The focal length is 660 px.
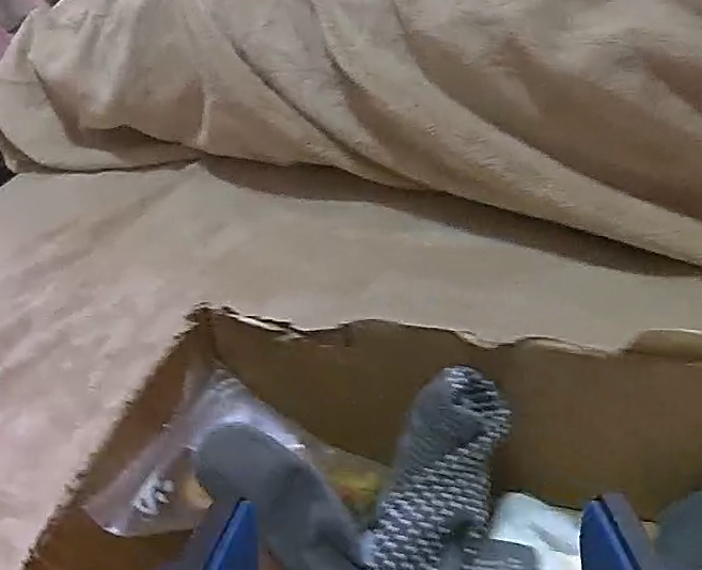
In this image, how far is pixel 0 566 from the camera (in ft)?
0.788

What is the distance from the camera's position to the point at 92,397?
31.6cm

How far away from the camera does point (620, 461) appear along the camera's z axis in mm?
177

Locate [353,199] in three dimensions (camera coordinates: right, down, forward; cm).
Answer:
(0.1, -5.2, 40.0)

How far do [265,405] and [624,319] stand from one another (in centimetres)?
15.9

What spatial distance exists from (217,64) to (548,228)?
0.235 m

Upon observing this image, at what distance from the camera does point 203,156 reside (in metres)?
0.511

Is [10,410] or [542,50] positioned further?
[10,410]

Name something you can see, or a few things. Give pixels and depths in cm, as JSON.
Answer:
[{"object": "box", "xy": [643, 380], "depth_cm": 16.1}]

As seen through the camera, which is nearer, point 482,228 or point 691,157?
point 691,157

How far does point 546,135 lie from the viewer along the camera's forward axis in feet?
0.976

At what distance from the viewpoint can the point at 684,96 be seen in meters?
0.245

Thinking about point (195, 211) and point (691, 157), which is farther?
point (195, 211)

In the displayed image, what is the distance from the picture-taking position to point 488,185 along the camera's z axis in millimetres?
325

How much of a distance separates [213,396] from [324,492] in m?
0.056

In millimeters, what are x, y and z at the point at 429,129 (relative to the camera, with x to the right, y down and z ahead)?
(39, -81, 333)

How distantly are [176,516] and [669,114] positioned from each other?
0.245 m

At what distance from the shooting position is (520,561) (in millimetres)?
148
